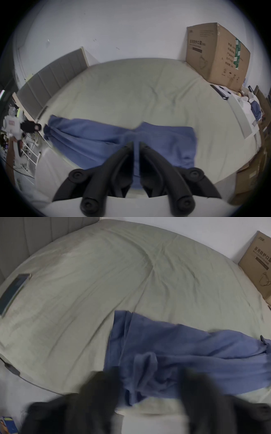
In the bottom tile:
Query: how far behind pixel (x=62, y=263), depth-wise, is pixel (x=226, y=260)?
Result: 405 mm
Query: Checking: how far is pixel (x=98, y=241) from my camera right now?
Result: 416 mm
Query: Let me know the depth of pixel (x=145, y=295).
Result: 272 mm
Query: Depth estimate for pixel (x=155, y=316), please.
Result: 244 mm
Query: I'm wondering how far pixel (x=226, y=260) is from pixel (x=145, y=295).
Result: 1017 mm
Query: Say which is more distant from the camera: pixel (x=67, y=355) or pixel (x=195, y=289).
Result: pixel (x=195, y=289)
